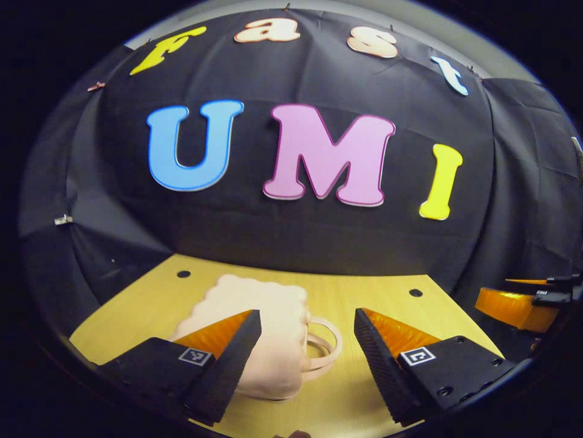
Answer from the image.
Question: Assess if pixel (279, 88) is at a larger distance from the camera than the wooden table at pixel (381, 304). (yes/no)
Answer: no

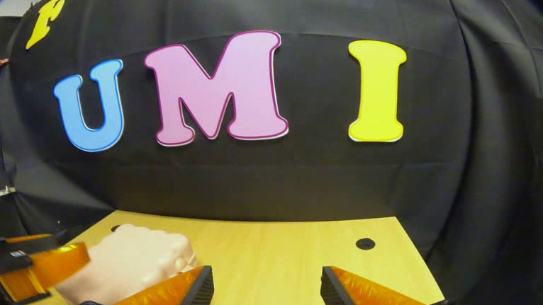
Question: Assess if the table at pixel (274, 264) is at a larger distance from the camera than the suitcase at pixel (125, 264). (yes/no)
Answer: yes

